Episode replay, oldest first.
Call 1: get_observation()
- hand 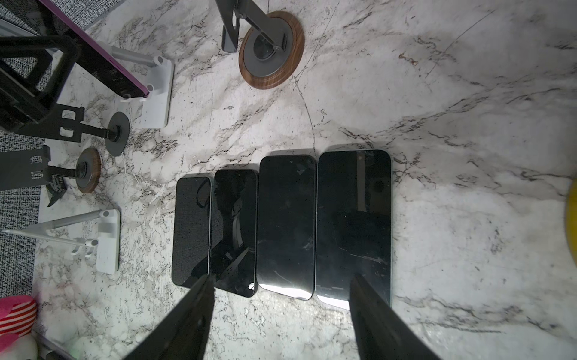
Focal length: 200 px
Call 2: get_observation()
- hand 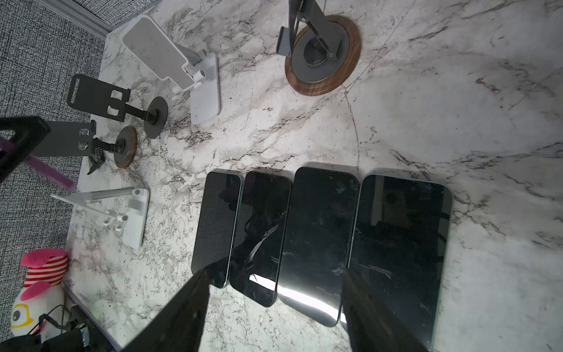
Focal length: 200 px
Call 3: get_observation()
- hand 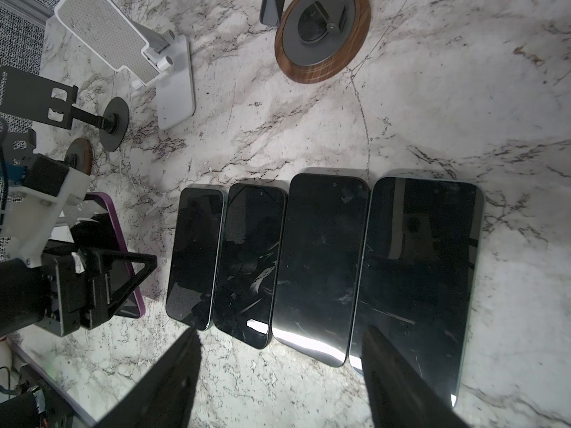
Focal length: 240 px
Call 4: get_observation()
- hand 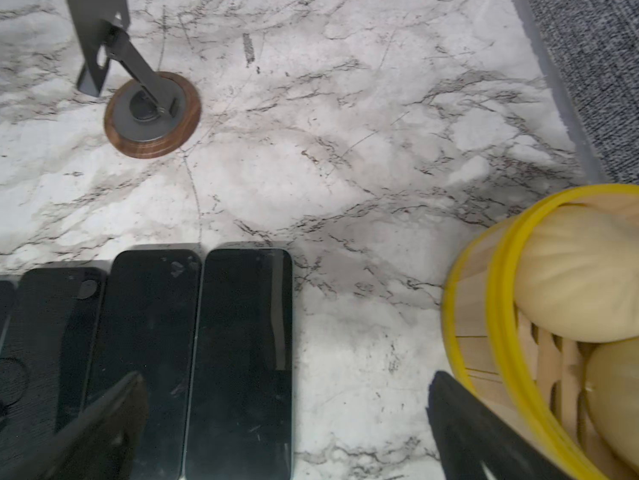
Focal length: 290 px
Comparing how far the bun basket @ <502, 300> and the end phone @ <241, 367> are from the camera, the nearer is the bun basket.
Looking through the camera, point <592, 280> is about 0.170 m away.
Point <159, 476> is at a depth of 0.176 m.
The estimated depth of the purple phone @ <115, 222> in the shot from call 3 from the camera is 0.249 m.
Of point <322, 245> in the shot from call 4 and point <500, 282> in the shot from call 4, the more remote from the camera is point <322, 245> in the shot from call 4.
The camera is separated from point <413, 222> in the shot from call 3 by 0.176 m.
